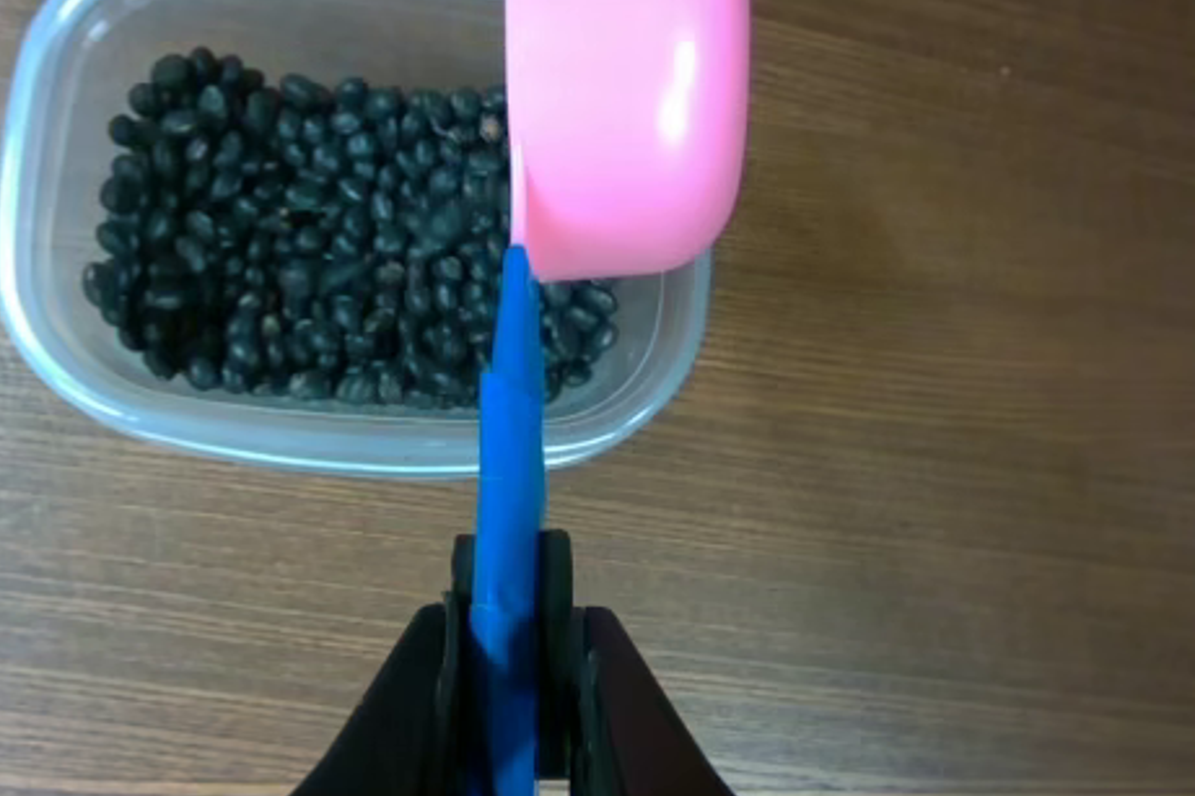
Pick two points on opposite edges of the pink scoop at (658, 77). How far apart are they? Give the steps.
Real span ≈ 3.5 cm
Edge pixels: (509, 77), (747, 77)
Apparent span = 747 − 509 = 238 px
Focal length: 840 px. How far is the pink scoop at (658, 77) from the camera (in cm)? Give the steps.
Depth = focal length × real span / apparent span = 840 × 3.5 / 238 = 12.4 cm
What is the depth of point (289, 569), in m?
0.250
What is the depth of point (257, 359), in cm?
21.8
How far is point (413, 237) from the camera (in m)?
0.245
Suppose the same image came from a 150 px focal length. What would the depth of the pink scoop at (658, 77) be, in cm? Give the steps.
Depth = focal length × real span / apparent span = 150 × 3.5 / 238 = 2.2 cm
